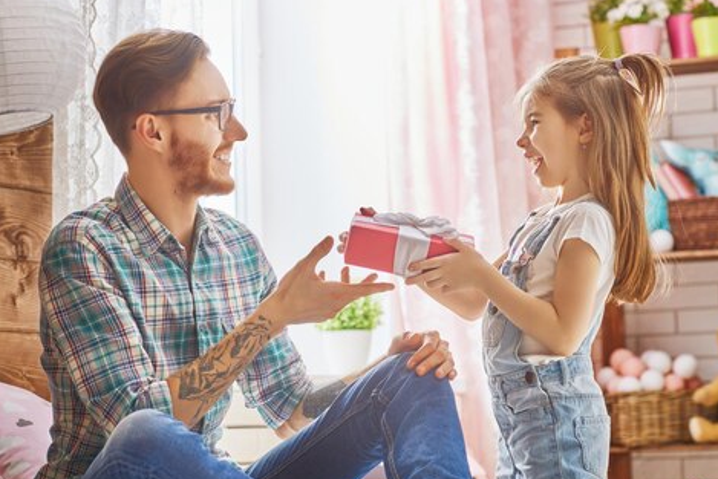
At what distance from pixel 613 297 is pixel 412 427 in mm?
660

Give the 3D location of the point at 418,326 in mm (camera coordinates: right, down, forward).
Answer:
(168, 245, 3951)

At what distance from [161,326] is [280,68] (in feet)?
7.48

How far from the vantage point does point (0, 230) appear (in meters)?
2.85

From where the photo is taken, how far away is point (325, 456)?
2.12 m

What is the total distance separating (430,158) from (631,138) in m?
1.66

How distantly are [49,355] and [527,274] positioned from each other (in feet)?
2.62

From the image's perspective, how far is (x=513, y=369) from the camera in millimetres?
2307

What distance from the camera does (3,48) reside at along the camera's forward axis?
101 inches

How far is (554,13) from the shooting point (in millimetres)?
4706

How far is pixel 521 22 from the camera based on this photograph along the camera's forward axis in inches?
177

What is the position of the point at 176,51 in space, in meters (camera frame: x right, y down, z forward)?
(-0.30, -0.31, 2.31)

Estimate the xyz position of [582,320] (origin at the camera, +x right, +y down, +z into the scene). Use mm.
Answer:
(356, 129, 2238)

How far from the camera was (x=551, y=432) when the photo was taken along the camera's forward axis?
2.24 meters

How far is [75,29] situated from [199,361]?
94cm

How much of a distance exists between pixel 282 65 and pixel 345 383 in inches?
85.4

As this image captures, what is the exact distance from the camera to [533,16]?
14.6 ft

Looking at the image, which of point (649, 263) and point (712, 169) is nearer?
point (649, 263)

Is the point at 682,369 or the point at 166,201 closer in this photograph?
the point at 166,201

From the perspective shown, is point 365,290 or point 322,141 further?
point 322,141

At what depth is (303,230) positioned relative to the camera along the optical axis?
4270 millimetres
